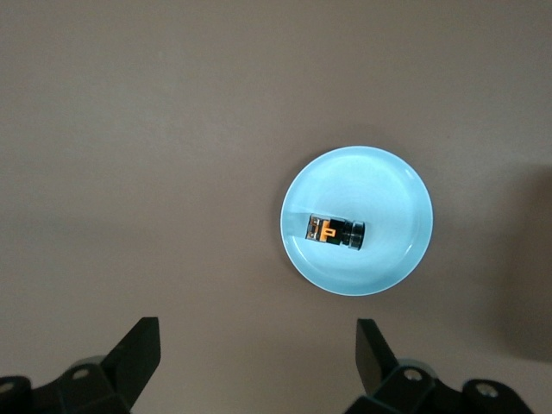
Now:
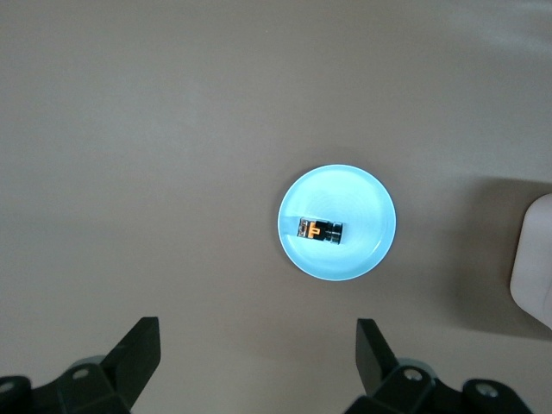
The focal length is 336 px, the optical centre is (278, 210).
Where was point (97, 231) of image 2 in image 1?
[49, 228]
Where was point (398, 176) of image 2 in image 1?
[436, 163]
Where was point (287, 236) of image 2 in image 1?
[292, 238]
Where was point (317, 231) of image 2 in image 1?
[332, 233]
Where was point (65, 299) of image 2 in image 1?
[8, 314]
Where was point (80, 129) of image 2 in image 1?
[26, 96]
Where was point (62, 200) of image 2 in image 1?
[3, 187]
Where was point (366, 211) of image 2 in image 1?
[393, 208]
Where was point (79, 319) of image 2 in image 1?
[26, 339]
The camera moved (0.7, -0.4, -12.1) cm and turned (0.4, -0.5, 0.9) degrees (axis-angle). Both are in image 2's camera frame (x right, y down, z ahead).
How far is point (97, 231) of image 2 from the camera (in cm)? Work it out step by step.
Match in image 1: (49, 228)
Lens distortion: small
Without the rotation = (49, 228) rotated by (-0.4, 0.5, -0.9) degrees = (53, 234)
Shift in x = 53 − 97 = -44 px
Pixels from centre = 53 − 278 = -225 px
Depth = (focal length × move right − pixels from centre × move ahead) ÷ shift = (336 × 0.7 − (-225) × (-12.1)) ÷ (-44) = (235.2 − 2722.5) ÷ (-44) = -2487.3 ÷ (-44) = 56.5 cm
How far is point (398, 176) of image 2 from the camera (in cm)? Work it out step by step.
Match in image 1: (436, 163)
Lens distortion: small
Without the rotation = (436, 163) rotated by (-0.4, 0.5, -0.9) degrees = (439, 163)
Shift in x = 439 − 398 = 41 px
Pixels from centre = 439 − 278 = 161 px
Depth = (focal length × move right − pixels from centre × move ahead) ÷ shift = (336 × 0.7 − 161 × (-12.1)) ÷ 41 = (235.2 − (-1948.1)) ÷ 41 = 2183.3 ÷ 41 = 53.3 cm
